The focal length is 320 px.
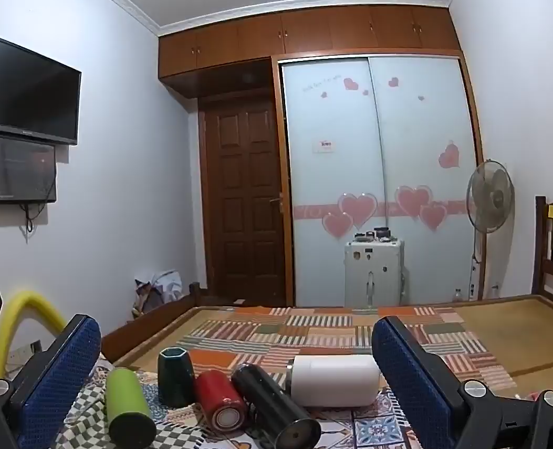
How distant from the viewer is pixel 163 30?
7.798 ft

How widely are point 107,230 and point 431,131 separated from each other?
230.9 centimetres

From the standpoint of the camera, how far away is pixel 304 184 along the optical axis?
234.2cm

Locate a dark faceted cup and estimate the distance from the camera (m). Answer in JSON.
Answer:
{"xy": [177, 375], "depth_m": 0.456}

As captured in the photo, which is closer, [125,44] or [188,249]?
[125,44]

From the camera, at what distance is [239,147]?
3.007 metres

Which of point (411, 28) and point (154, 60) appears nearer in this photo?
point (411, 28)

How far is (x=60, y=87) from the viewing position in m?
1.269

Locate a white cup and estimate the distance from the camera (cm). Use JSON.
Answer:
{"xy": [336, 380], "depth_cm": 42.0}

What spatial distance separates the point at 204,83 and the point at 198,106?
391 millimetres

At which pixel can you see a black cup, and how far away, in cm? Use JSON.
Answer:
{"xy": [275, 409], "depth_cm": 35.5}

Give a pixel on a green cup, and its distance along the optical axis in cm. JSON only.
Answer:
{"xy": [128, 409], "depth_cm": 33.0}

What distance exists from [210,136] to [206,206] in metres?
0.691

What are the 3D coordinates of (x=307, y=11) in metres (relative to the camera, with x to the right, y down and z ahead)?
(0.303, -1.705, 2.203)

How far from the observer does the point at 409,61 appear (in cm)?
211.1

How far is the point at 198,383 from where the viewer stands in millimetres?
451

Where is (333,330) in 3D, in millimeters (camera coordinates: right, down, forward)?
(232, 417, 1232)

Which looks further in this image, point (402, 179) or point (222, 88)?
point (222, 88)

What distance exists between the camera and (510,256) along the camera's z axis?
1703 mm

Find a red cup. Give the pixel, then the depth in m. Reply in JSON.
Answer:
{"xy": [220, 399], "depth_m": 0.386}

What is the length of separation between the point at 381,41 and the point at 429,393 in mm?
2633

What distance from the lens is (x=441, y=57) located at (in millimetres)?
2052
